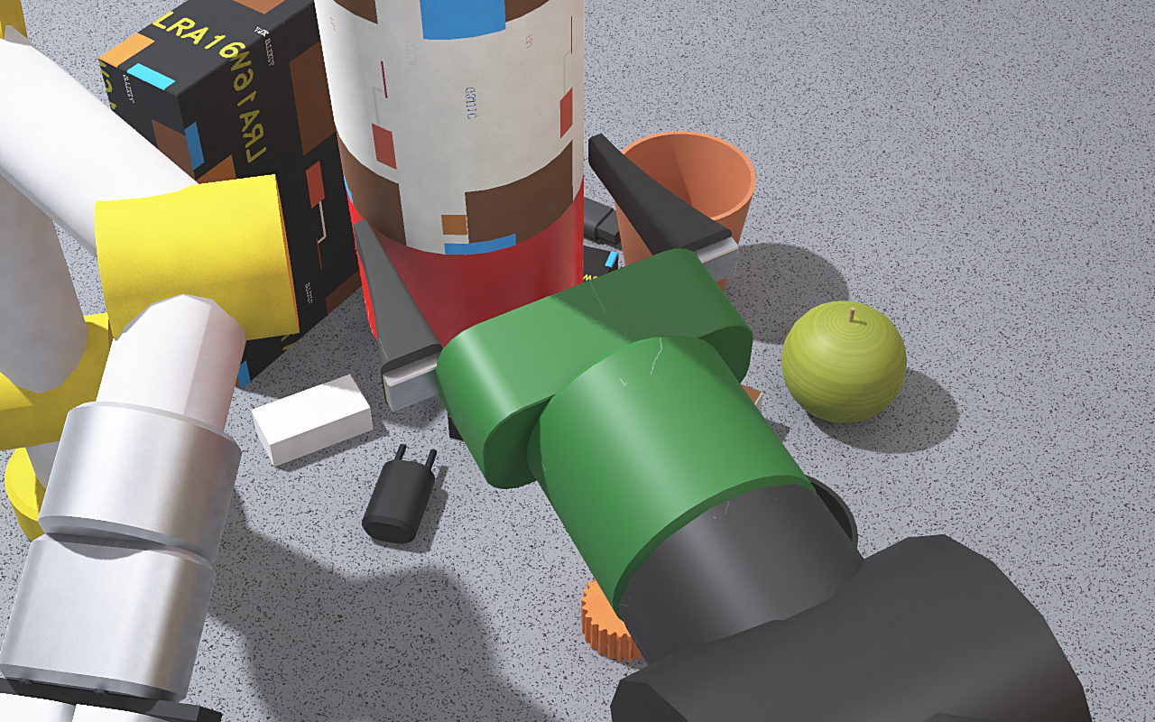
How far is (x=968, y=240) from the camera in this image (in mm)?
1099

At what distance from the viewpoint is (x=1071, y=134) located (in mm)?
1181

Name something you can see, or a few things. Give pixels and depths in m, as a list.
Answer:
- plug (400, 499): 0.910 m
- bottle (463, 146): 0.520 m

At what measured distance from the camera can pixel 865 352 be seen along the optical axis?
3.068ft

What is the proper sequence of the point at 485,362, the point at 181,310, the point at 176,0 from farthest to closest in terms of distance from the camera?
1. the point at 176,0
2. the point at 181,310
3. the point at 485,362

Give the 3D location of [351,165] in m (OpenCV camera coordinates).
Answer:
(-0.078, -0.068, 0.554)

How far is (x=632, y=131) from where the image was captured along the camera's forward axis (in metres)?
1.182

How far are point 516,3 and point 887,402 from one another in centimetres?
53.1

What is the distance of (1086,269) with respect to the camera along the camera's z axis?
1.079 meters

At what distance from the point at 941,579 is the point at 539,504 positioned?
0.515 m

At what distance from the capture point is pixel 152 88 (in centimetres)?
84.8

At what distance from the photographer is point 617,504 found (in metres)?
0.471

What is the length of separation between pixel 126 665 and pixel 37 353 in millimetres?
284

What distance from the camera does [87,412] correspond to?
0.606 metres

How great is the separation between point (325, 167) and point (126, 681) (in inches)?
18.16

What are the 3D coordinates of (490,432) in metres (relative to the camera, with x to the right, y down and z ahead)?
(-0.027, 0.022, 0.498)

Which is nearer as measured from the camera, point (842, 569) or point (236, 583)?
point (842, 569)

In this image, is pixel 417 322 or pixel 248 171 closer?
pixel 417 322
